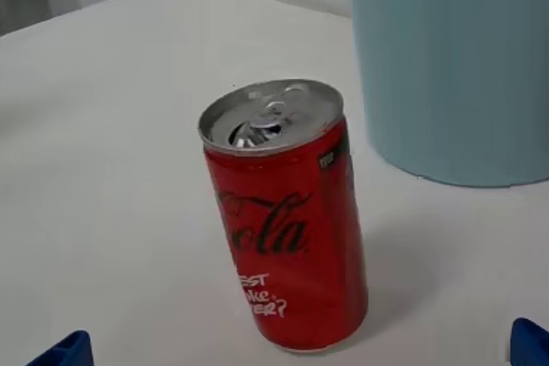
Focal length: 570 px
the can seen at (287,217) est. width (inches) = 2
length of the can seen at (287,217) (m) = 0.11
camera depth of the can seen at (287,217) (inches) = 8
